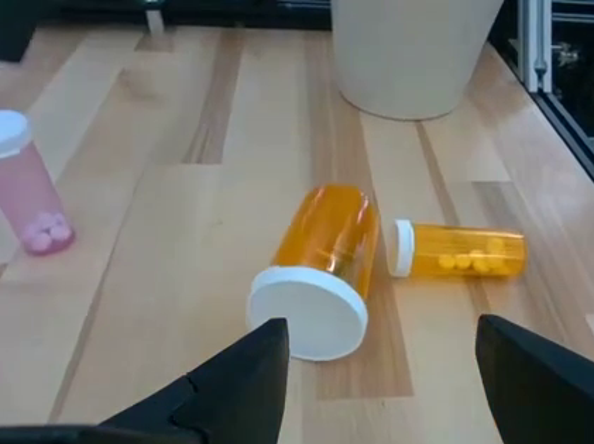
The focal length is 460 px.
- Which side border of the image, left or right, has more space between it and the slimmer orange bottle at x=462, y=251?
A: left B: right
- A
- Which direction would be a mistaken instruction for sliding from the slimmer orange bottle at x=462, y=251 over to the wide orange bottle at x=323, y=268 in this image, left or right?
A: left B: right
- B
